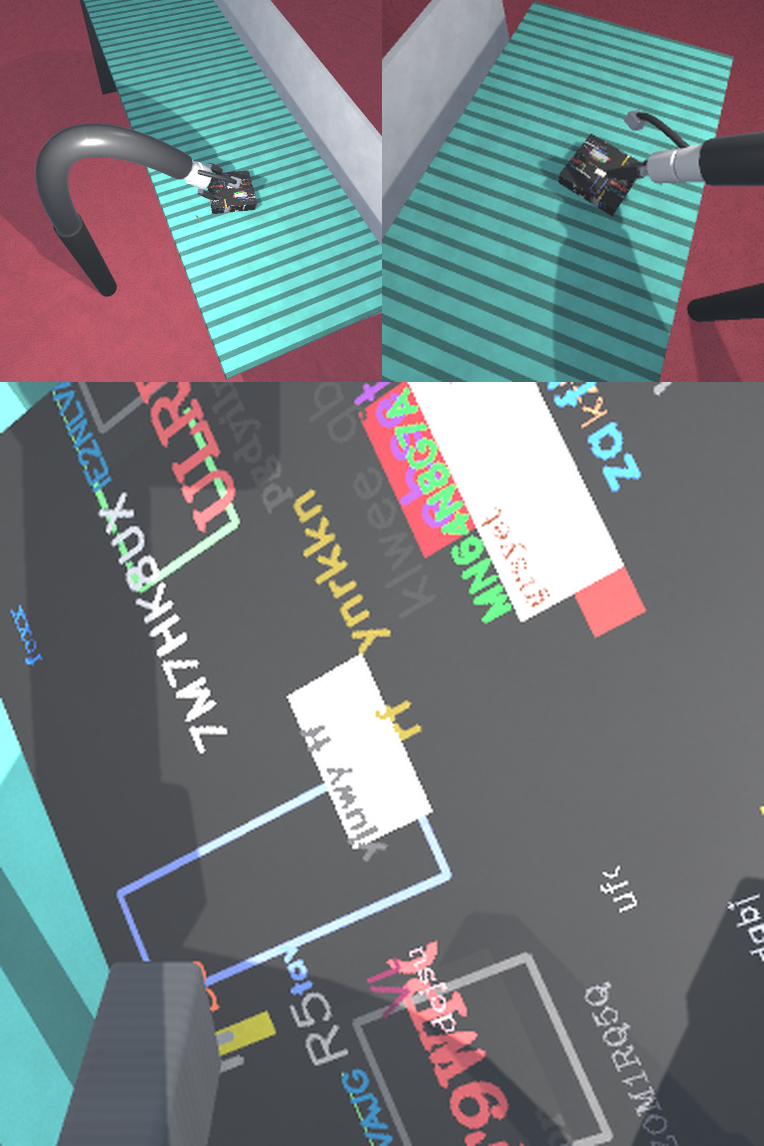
The surface at (37,667) and the box at (526,745) are 3.3 inches apart.
The surface at (357,868) and the surface at (179,538) are 2.2 inches apart.
The surface at (304,690) and the surface at (22,881) are 4.6 inches apart.
The surface at (16,629) and the surface at (33,795) are 2.7 inches apart.
In camera coordinates, the box at (526,745) has a depth of 4.9 inches.
The photo places the surface at (33,795) at a depth of 8.7 inches.
The distance between the lens and the surface at (357,868) is 5.4 inches.
